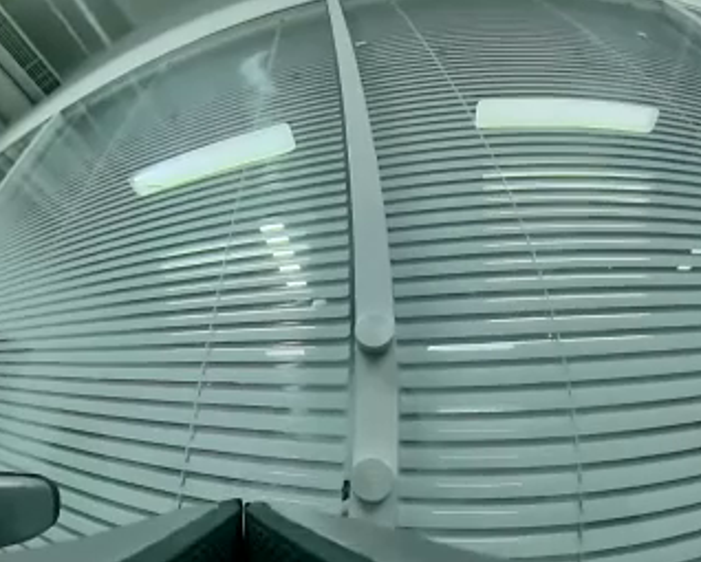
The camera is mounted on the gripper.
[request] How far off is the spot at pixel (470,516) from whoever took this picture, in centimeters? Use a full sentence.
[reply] The distance between the lens and the spot at pixel (470,516) is 21.7 centimeters.
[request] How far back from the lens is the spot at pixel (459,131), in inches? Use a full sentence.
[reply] The depth of the spot at pixel (459,131) is 18.5 inches.
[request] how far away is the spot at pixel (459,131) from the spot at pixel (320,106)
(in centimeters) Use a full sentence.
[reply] The direct distance between the spot at pixel (320,106) and the spot at pixel (459,131) works out to 23.0 centimeters.
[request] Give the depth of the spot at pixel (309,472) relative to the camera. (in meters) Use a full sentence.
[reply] The spot at pixel (309,472) has a depth from the camera of 0.248 meters.
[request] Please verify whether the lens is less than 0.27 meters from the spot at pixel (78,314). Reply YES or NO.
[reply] NO.
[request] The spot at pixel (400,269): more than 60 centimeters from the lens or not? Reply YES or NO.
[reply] NO.
